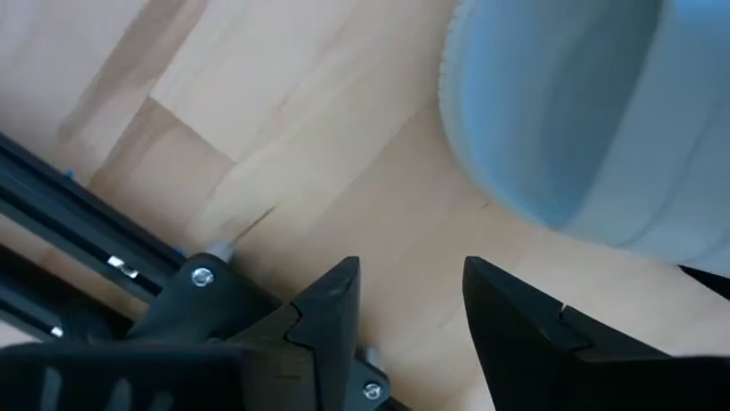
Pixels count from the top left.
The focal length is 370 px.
Straight-line range from the fingertips to the black rail at <80, 246>: 0.15 m.
